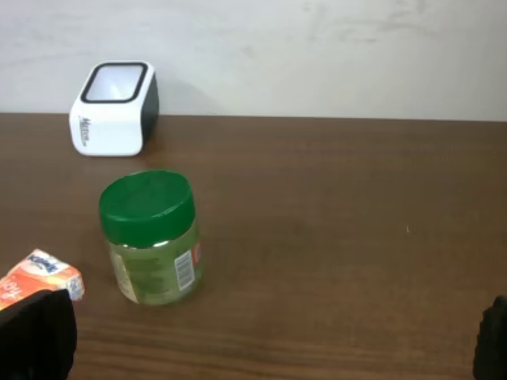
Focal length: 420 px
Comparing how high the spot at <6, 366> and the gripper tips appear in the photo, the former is lower.
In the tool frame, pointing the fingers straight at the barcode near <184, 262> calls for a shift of 6.3 centimetres left and 12.0 centimetres down.
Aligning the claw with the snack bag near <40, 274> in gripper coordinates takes 17.0 centimetres left and 12.9 centimetres down.
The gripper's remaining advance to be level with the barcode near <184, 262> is 17.4 centimetres.
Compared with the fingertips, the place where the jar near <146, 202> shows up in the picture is higher.
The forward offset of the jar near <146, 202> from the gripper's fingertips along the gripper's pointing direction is 18.0 centimetres.
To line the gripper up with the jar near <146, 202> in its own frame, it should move 8.7 centimetres left and 7.3 centimetres down.
